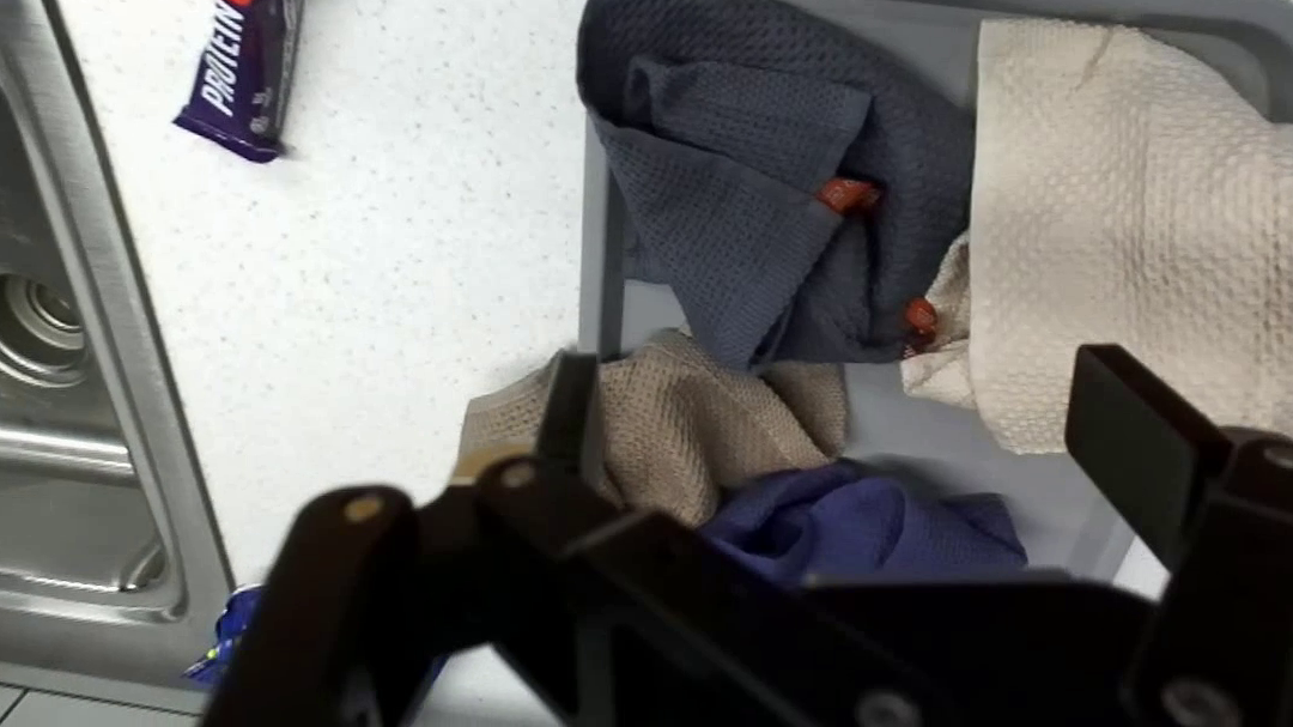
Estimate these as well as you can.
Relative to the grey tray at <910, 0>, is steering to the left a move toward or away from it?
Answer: away from
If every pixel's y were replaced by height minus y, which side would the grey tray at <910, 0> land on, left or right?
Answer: right
